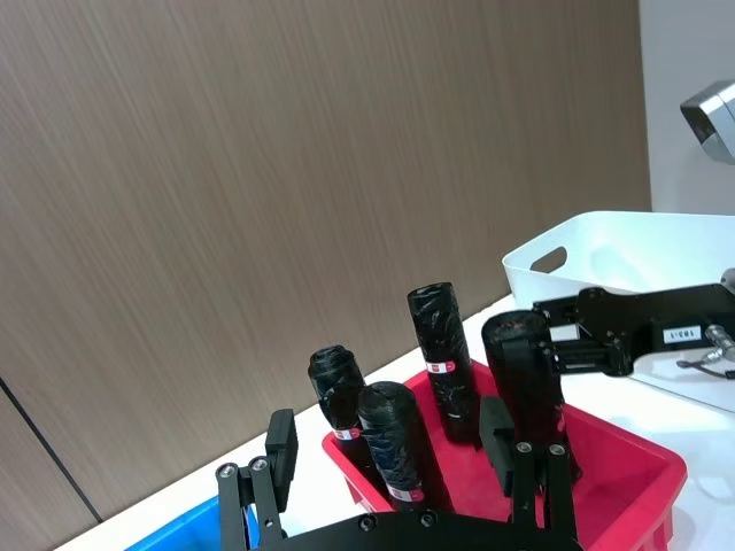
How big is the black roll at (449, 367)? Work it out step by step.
Actual size ~ 15.8 cm
Edges: (428, 286), (470, 441)
Apparent size = sqrt((470 - 428)**2 + (441 - 286)**2) = 161 px
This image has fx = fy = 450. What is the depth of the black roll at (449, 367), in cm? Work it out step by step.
Distance = focal length * actual size / apparent size = 450 * 15.8 / 161 = 44.2 cm
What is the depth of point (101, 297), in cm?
47.8
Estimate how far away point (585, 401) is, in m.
0.47
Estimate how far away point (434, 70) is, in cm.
60.5
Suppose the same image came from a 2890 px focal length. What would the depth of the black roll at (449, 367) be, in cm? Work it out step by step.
Distance = focal length * actual size / apparent size = 2890 * 15.8 / 161 = 283.6 cm
